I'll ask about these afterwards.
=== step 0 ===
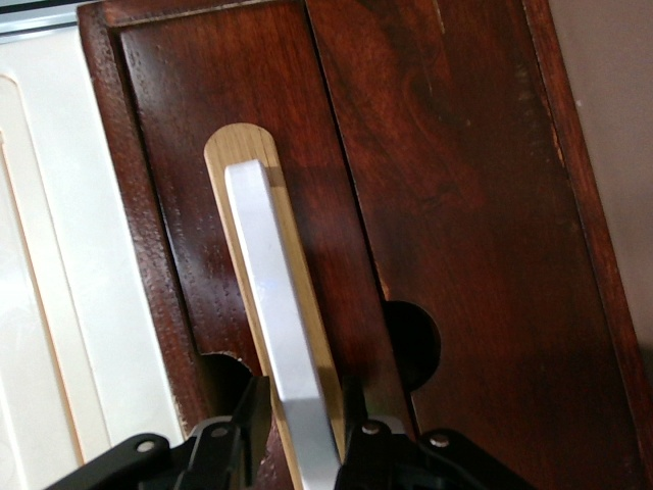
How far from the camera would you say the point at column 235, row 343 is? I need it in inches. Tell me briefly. 6.5 inches.
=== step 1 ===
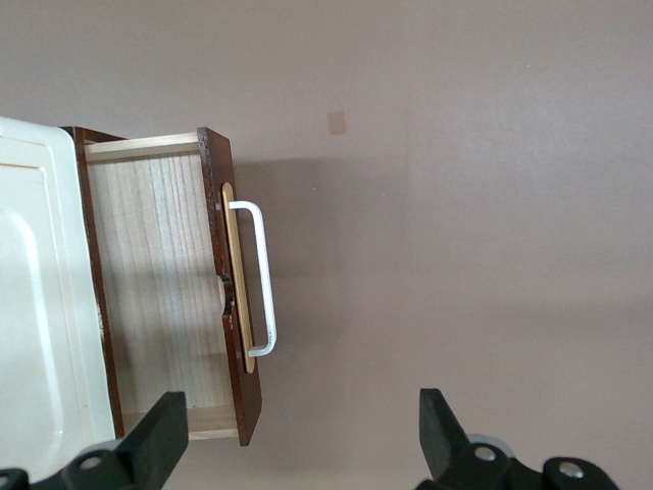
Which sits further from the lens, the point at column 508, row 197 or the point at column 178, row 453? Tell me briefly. The point at column 508, row 197 is farther.
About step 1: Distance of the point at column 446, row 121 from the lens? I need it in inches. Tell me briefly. Around 20.7 inches.
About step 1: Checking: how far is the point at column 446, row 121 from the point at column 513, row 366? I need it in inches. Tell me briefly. About 14.1 inches.
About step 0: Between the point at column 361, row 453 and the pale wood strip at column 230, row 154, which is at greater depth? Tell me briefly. It's the pale wood strip at column 230, row 154.
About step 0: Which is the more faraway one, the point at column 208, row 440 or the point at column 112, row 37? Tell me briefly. The more distant is the point at column 112, row 37.
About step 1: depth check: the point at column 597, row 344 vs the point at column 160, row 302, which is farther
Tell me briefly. It's the point at column 597, row 344.
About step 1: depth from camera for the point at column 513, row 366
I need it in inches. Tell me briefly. It's about 22.4 inches away.
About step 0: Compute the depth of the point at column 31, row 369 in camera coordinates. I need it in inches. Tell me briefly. It's roughly 6.2 inches from the lens.
